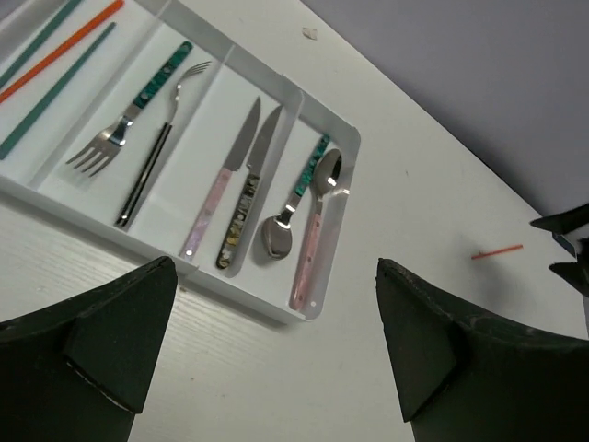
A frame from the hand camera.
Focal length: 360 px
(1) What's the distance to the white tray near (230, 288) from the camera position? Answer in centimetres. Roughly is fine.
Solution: About 33 cm.
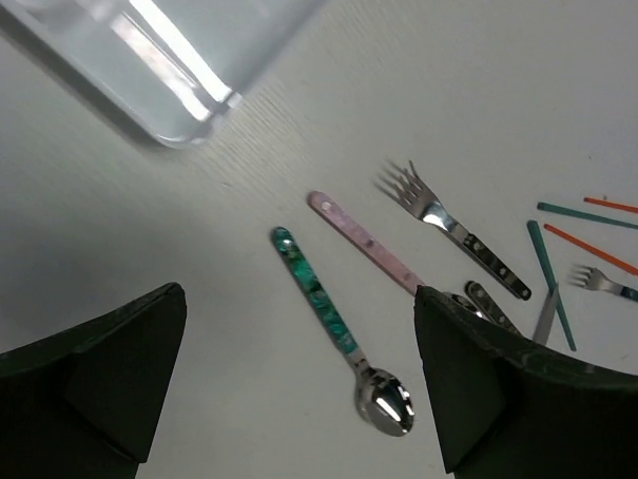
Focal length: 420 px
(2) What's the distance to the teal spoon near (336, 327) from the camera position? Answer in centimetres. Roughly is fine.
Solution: About 31 cm.
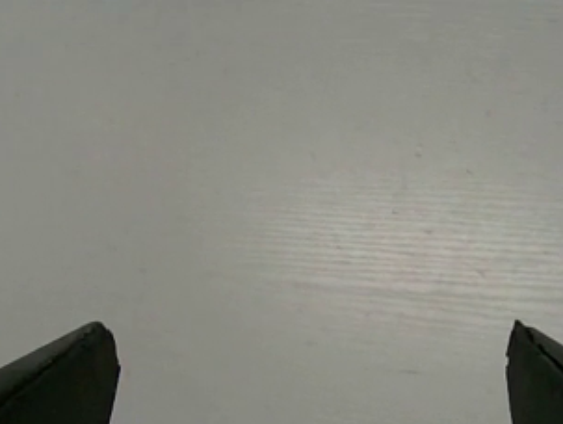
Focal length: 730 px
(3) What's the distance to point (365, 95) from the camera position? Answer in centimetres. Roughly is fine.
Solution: About 45 cm.
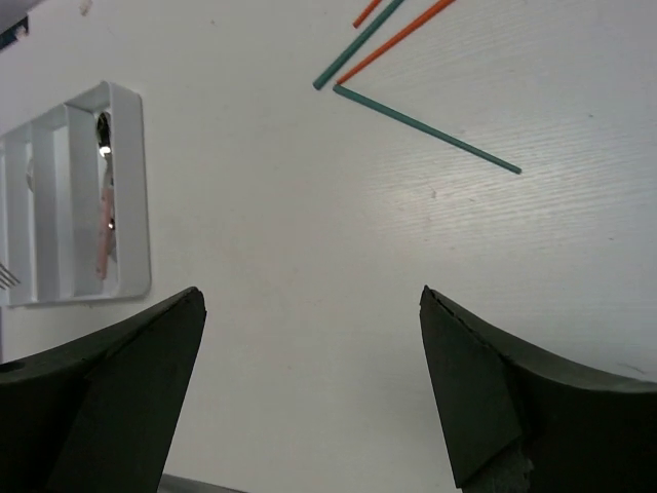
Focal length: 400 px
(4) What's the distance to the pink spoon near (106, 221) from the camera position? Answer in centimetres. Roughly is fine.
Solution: About 51 cm.
